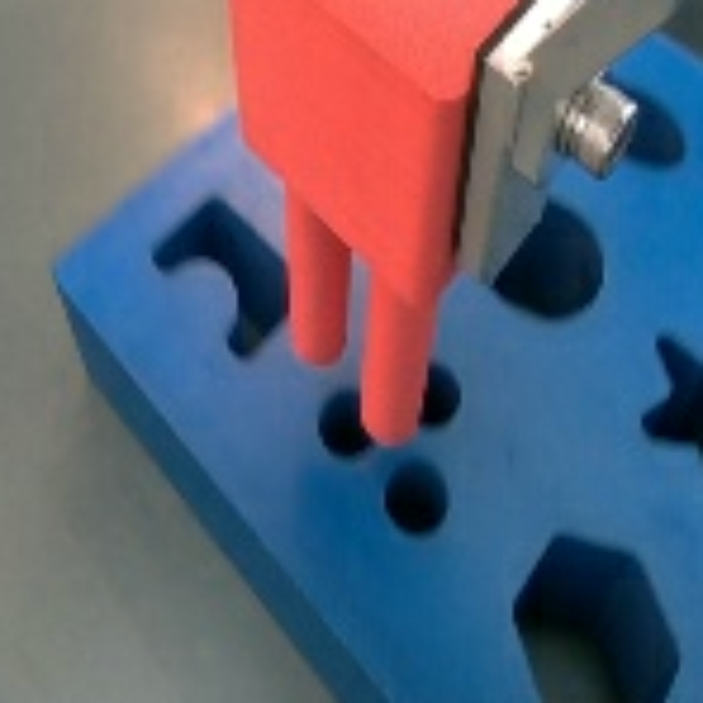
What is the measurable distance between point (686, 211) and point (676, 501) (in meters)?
0.088

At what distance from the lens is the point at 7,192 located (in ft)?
1.072

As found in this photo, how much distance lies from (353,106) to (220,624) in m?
0.167

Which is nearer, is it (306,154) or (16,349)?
(306,154)

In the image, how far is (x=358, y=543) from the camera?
0.689ft

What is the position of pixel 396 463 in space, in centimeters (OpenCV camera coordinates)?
(1.3, 2.4, 22.1)

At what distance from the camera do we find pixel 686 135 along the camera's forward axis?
0.280 m

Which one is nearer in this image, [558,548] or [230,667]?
[558,548]

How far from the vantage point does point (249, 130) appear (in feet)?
0.484

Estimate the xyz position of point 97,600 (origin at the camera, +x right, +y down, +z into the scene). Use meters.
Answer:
(-0.085, 0.062, 0.252)

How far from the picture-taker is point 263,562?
222 mm

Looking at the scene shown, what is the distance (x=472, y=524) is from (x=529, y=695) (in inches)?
1.43

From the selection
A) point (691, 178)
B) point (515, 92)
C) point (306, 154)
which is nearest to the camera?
point (515, 92)

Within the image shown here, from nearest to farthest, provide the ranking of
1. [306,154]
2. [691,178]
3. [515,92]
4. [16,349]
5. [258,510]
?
[515,92]
[306,154]
[258,510]
[691,178]
[16,349]

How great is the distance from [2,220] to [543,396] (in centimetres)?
23.7

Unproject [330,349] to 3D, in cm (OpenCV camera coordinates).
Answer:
(-0.6, -0.1, 19.4)

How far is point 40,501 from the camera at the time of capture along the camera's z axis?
0.266 meters

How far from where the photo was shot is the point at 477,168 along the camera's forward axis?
0.119m

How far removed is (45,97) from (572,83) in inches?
12.40

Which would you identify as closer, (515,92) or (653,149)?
(515,92)

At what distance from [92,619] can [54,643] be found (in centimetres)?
1.3

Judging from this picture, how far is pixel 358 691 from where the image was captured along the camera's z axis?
0.212 metres

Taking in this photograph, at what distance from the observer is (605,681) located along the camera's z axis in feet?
0.802
